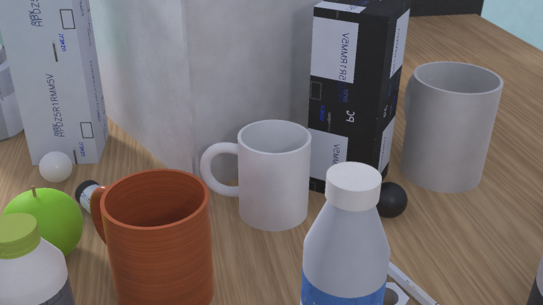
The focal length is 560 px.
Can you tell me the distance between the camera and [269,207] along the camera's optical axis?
1.664ft

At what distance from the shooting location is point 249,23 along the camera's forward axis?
527 mm

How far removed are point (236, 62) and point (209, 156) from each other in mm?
95

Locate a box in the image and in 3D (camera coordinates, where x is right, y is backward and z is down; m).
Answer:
(354, 81), at (0.075, -0.501, -0.064)

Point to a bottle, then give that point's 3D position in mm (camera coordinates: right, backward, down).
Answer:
[346,246], at (41, -304, 51)

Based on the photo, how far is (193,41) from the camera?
0.497m

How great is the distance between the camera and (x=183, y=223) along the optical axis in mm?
379

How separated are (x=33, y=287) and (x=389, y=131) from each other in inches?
14.27

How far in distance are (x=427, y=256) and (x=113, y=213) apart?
27.1cm

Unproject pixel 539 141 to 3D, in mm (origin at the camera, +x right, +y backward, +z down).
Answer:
(327, -680, -14)

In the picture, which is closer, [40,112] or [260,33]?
[260,33]

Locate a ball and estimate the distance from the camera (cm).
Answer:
[391, 200], 51.9 cm

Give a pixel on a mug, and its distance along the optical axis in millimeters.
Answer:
(157, 253), 382 millimeters

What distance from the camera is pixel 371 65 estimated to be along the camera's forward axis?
1.599ft

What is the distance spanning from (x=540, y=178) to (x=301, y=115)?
0.269 meters

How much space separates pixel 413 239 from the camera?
0.512 m

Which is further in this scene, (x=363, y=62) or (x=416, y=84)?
(x=416, y=84)

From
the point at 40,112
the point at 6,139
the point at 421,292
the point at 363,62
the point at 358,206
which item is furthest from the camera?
the point at 6,139

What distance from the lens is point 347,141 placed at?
1.749 ft

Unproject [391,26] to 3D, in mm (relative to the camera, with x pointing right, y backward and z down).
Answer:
(102, -474, -107)

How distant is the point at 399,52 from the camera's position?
52.3 cm
